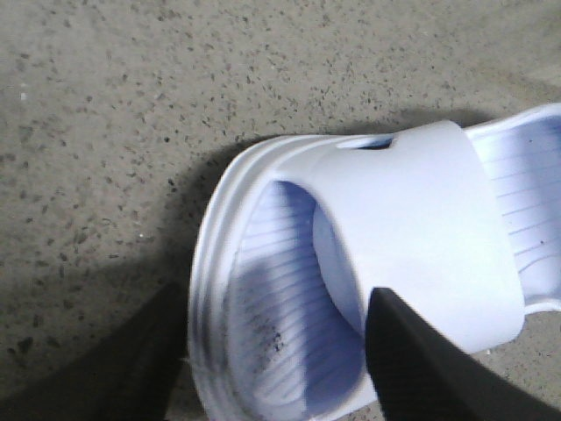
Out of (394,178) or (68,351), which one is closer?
(68,351)

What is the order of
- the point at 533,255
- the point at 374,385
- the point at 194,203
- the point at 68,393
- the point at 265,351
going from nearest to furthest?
the point at 68,393, the point at 374,385, the point at 265,351, the point at 194,203, the point at 533,255

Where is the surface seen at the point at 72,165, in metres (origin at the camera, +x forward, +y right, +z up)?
(0.133, -0.064, 0.008)

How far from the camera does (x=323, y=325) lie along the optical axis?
15.3 centimetres

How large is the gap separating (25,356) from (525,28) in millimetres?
443

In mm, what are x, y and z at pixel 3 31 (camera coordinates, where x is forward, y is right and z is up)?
(128, -81, 47)

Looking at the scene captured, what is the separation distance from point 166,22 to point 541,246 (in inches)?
7.59

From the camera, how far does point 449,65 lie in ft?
0.958

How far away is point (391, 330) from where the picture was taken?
0.312 ft

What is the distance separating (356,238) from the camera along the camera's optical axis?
140 mm

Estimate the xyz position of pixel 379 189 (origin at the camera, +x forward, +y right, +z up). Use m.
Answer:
(0.152, 0.035, 0.001)

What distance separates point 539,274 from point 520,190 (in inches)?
1.56

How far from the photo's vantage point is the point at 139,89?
0.495ft

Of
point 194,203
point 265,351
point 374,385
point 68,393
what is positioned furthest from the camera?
point 194,203

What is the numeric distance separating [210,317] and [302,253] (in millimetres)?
45

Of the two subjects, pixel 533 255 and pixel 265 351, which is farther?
pixel 533 255

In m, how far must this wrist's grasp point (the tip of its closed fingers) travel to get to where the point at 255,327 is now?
0.023

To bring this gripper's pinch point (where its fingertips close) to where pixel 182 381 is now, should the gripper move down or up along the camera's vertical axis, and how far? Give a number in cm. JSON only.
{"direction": "down", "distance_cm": 2.8}

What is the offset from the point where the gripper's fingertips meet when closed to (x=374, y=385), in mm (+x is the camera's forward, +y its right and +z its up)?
(-10, 23, -14)

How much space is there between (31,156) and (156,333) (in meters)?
0.074

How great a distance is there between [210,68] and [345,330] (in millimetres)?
112

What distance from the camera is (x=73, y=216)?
0.130 meters

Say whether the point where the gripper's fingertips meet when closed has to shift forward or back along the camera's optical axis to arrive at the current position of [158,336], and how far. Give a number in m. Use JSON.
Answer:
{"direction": "back", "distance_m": 0.032}

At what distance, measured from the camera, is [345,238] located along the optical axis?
13.9cm

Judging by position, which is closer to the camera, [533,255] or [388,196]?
[388,196]

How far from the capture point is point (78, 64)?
0.458 ft

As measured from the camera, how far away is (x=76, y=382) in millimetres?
68
